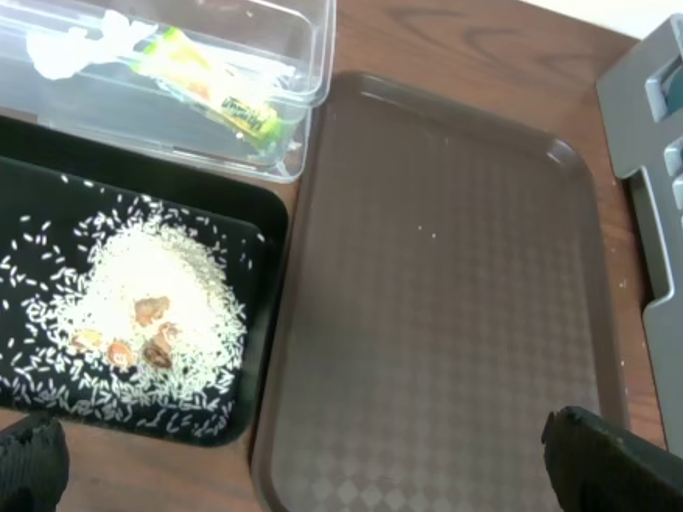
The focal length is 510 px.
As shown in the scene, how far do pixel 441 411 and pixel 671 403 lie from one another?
0.218 metres

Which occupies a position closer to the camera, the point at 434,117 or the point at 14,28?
the point at 14,28

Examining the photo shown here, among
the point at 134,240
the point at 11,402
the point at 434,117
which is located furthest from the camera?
the point at 434,117

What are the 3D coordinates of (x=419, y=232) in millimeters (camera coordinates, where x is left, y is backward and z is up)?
(-68, -454, 21)

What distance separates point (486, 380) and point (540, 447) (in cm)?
6.4

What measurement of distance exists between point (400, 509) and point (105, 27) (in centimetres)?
45.3

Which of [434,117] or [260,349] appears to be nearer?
[260,349]

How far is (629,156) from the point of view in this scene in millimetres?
566

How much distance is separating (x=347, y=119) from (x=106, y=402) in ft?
1.056

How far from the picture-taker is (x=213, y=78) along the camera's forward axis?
0.334 m

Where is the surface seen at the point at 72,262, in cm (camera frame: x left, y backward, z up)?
(19.0, -34.1, -0.4)

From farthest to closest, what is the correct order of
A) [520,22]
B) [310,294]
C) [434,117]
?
[520,22]
[434,117]
[310,294]

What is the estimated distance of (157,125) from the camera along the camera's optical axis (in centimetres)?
38.3

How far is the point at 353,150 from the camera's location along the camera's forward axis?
0.470m

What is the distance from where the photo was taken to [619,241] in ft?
1.751

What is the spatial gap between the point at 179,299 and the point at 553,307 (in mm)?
326

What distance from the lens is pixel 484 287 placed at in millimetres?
452

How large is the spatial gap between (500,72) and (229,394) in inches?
18.45

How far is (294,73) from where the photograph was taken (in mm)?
454

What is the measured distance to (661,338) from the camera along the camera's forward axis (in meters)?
0.477

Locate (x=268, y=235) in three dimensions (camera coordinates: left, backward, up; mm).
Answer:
(59, -401, 16)

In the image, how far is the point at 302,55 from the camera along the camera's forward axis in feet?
1.425

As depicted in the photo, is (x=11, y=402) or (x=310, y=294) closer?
(x=11, y=402)
